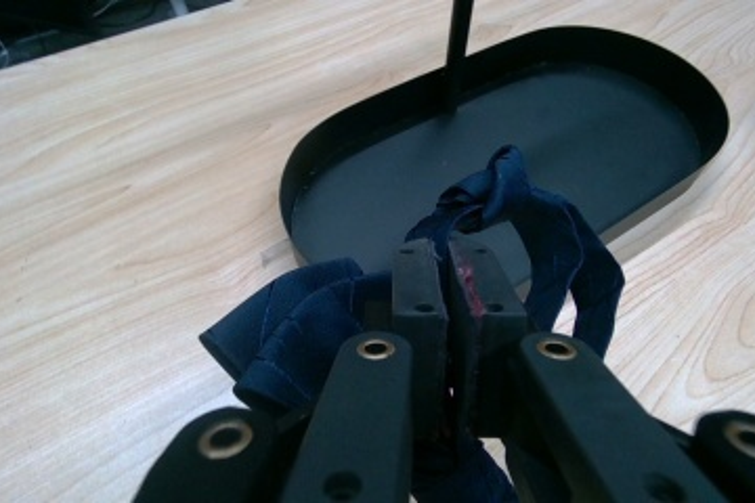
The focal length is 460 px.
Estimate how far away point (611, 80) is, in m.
0.34
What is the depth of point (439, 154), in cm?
29.8
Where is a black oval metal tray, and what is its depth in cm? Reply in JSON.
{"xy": [577, 93], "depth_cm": 33.5}
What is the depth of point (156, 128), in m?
0.31
